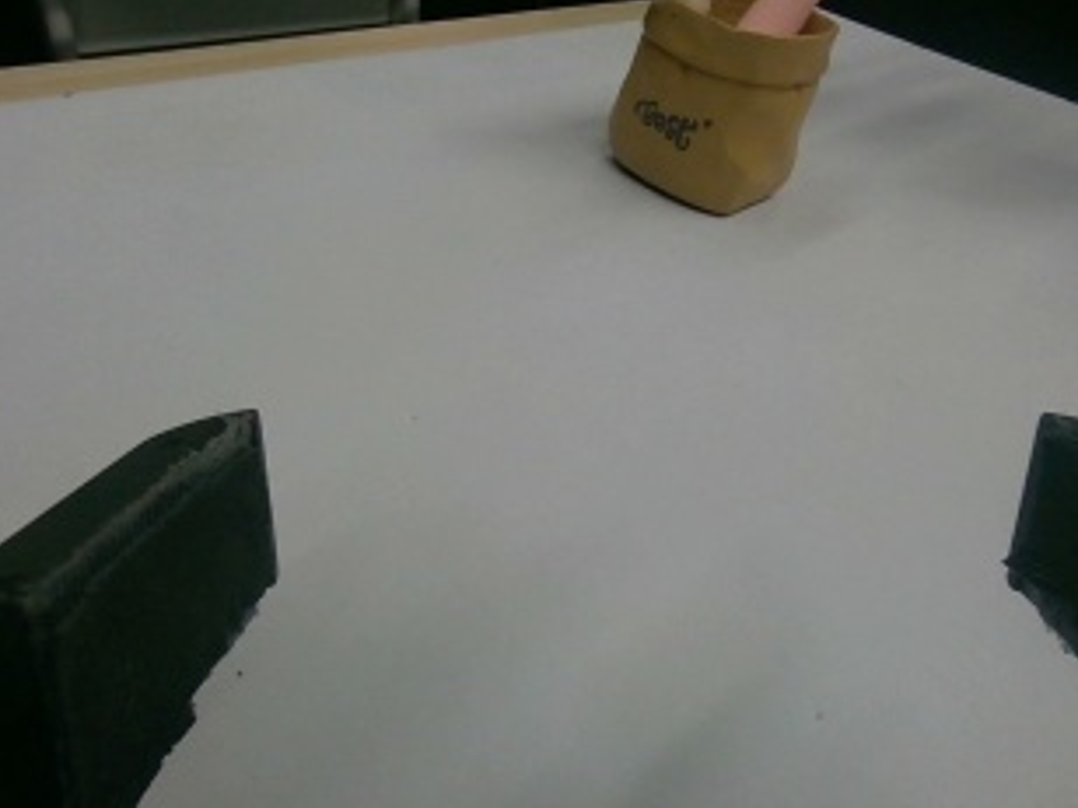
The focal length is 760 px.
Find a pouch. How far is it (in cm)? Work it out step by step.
Location: (715, 99)
Endpoints: (632, 65), (804, 125)
Size in pixels = √((804 − 632)² + (125 − 65)²) = 182 px
Physical size ≈ 7.7 cm
Distance from the camera = focal length × physical size / size in pixels = 760 × 7.7 / 182 = 32.2 cm
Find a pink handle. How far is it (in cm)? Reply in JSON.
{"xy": [782, 8], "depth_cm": 31.9}
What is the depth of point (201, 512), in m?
0.07
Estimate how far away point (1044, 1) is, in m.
0.61
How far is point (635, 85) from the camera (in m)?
0.33
